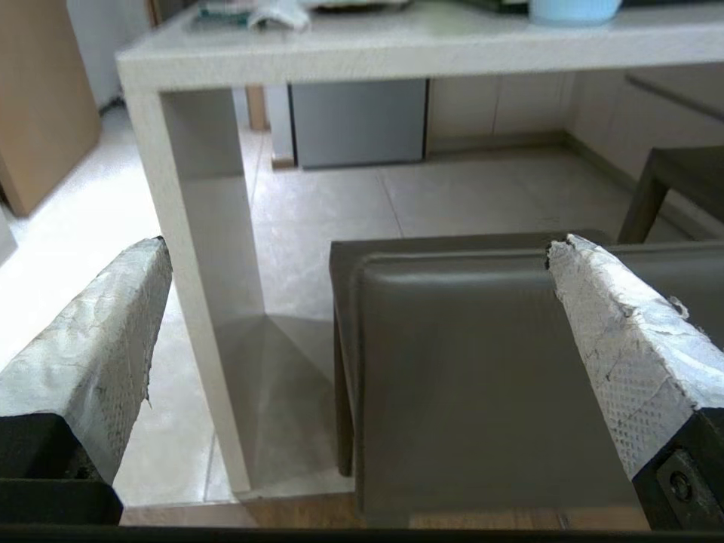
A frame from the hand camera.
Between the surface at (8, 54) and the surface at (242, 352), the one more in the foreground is the surface at (242, 352).
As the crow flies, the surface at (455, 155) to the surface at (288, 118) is 3 ft.
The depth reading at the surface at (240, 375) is 3 ft.
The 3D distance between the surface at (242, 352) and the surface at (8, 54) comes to 6 ft.
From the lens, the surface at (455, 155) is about 8 ft away.
